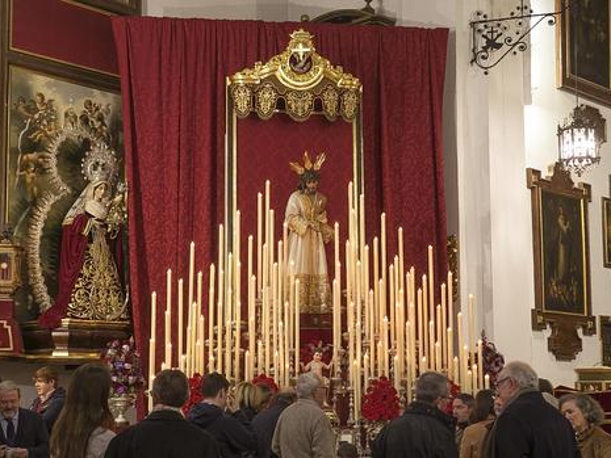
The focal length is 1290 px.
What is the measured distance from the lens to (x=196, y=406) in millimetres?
8306

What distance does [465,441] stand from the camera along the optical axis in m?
9.31

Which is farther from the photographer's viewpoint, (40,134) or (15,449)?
(40,134)

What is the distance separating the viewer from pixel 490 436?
25.4 feet

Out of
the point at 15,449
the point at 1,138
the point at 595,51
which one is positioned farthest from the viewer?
the point at 595,51

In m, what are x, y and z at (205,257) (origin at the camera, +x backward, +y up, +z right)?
(-16.41, -0.37, -1.27)

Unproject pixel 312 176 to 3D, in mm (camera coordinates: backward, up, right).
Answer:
(-15992, 650, 81)

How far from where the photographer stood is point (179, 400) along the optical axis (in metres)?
6.63

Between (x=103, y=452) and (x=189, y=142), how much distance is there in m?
10.0

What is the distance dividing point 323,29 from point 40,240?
4702 mm

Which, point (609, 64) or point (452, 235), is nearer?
point (452, 235)

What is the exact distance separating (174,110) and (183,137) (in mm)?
355

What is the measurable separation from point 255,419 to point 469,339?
5.86 m

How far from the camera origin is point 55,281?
16.0m

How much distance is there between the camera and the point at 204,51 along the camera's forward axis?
1686cm

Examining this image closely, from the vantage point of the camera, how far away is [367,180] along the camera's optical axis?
1723 centimetres

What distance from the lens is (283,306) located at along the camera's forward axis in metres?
14.6

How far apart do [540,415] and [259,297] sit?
821 cm

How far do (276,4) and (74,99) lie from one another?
3.76 metres

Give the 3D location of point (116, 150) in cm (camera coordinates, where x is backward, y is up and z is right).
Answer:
(-1704, 104, -249)

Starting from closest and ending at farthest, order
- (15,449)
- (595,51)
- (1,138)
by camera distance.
(15,449), (1,138), (595,51)

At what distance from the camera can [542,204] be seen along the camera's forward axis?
63.1 ft
